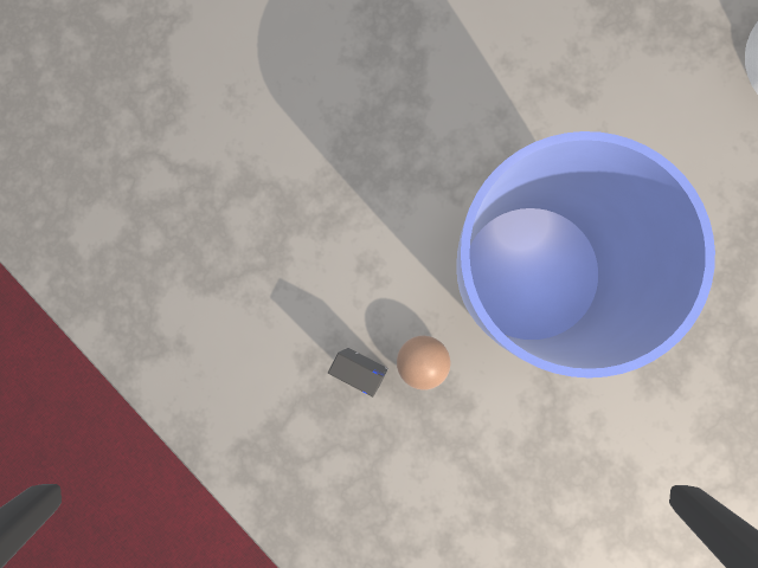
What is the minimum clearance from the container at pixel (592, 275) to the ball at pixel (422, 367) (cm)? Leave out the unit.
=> 2.7
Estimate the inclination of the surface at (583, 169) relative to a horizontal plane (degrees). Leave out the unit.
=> 88
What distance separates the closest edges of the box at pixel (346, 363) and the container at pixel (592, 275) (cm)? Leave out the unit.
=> 6.7
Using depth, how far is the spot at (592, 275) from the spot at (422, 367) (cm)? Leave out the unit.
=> 13.9
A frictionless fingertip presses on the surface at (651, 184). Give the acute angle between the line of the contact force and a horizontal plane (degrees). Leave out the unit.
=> 1
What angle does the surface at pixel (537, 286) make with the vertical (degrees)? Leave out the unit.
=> 90
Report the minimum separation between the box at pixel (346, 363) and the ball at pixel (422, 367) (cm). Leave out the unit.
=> 0.7
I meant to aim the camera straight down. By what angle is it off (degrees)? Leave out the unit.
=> 6
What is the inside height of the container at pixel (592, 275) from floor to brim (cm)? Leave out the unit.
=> 13.2
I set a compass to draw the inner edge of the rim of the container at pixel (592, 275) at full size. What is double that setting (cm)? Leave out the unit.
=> 10.8
